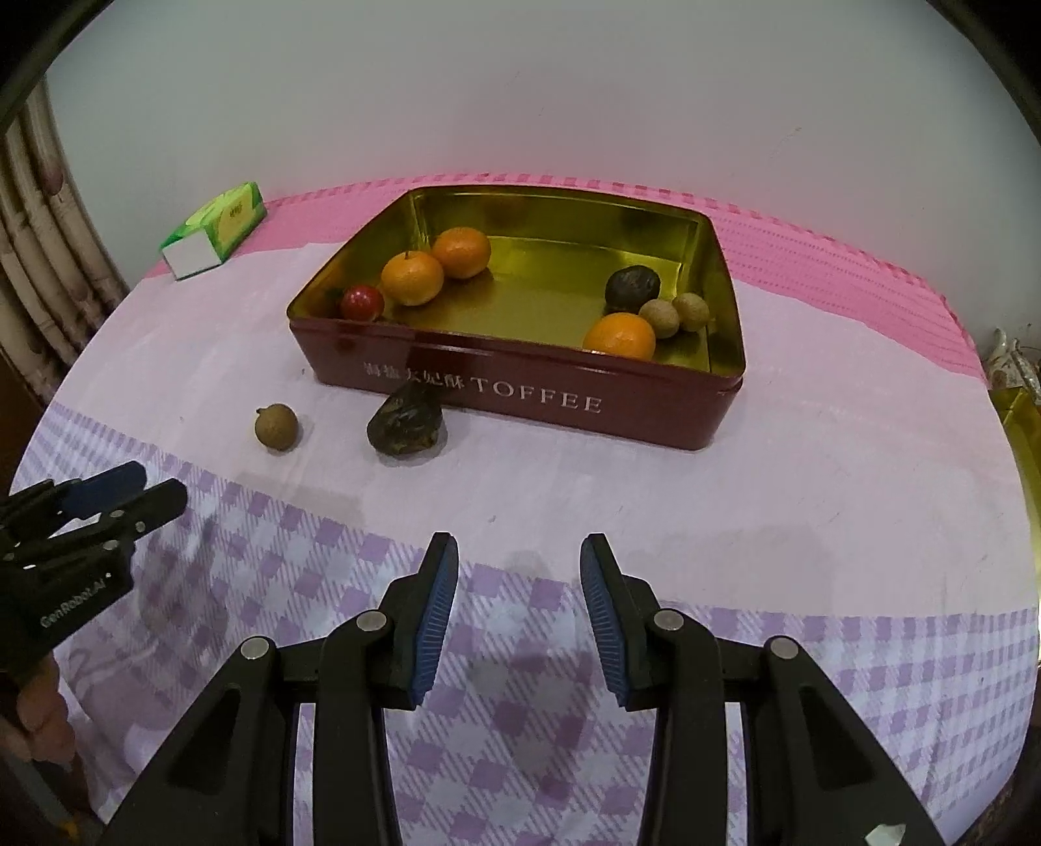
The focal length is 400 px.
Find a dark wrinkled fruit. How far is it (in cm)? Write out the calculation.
Position in the image: (406, 424)
Edges: (383, 454), (434, 392)
Size in pixels = sqrt((434 - 383)**2 + (454 - 392)**2) = 80 px
True size ~ 3.7 cm
Distance from the camera = focal length * true size / size in pixels = 400 * 3.7 / 80 = 18.5 cm
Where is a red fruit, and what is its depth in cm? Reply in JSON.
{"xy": [363, 300], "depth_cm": 23.1}
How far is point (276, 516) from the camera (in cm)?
17.6
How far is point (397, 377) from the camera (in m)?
0.20
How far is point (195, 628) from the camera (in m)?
0.14
